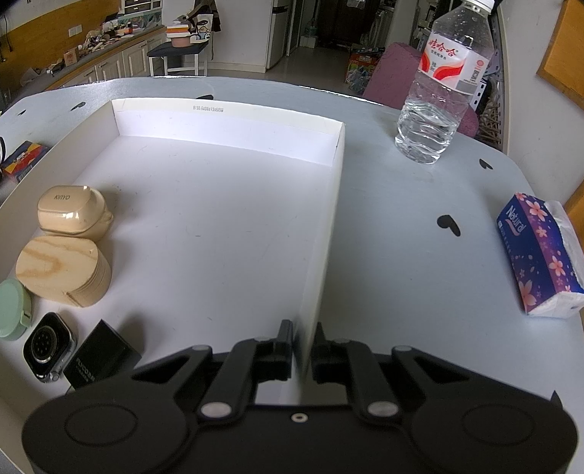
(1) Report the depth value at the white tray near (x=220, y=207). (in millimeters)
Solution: I'd estimate 219 mm.
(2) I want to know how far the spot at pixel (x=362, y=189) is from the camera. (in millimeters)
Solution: The spot at pixel (x=362, y=189) sits about 255 mm away.
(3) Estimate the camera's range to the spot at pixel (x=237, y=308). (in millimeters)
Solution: Approximately 168 mm.
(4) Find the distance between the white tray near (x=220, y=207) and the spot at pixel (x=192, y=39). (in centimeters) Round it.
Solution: Close to 197 cm.
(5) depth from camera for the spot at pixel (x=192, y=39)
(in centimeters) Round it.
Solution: Somewhere near 152 cm.
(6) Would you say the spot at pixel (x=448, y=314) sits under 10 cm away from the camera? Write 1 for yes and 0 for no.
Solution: 0
